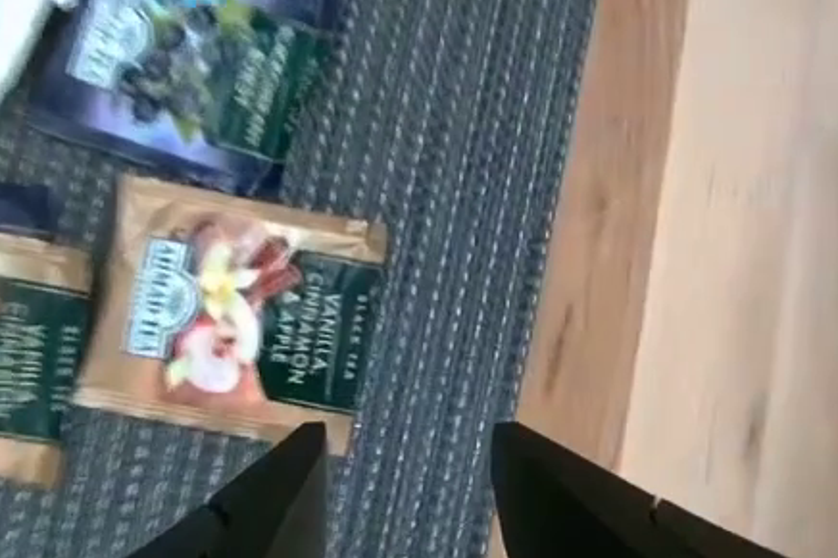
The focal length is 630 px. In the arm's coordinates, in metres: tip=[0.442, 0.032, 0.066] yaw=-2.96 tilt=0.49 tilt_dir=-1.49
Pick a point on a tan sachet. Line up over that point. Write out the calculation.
Tan sachet: at (231, 335)
Going straight down, the gripper lands at: (385, 435)
Error right in the image ≈ -0.045 m
Error up in the image ≈ 0.028 m
Image right, in the arm's axes = (cos(yaw), sin(yaw)) = (cos(-2.96), sin(-2.96)) = (-0.984, -0.181)
Image up, in the arm's axes = (-sin(yaw), cos(yaw)) = (0.181, -0.984)
Move = error right × image right + error up × image up = -0.045 × (-0.984, -0.181) + 0.028 × (0.181, -0.984) = (0.049, -0.019) m
Goal = tip + move = (0.442, 0.032) + (0.049, -0.019) = (0.491, 0.013) m
Distance to move = √(0.049² + (-0.019)²) = 0.053 m
Lined up before the move (within 0.02 m)? 0.053 ≥ 0.02, so no
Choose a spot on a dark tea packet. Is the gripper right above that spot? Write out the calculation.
Dark tea packet: at (181, 76)
Going straight down, the gripper lands at: (385, 435)
Error right in the image ≈ -0.060 m
Error up in the image ≈ 0.105 m
Image right, in the arm's axes = (cos(yaw), sin(yaw)) = (cos(-2.96), sin(-2.96)) = (-0.984, -0.181)
Image up, in the arm's axes = (-sin(yaw), cos(yaw)) = (0.181, -0.984)
Move = error right × image right + error up × image up = -0.060 × (-0.984, -0.181) + 0.105 × (0.181, -0.984) = (0.078, -0.092) m
Goal = tip + move = (0.442, 0.032) + (0.078, -0.092) = (0.520, -0.060) m
Distance to move = √(0.078² + (-0.092)²) = 0.121 m
Lined up (within 0.02 m)? 0.121 ≥ 0.02, so no
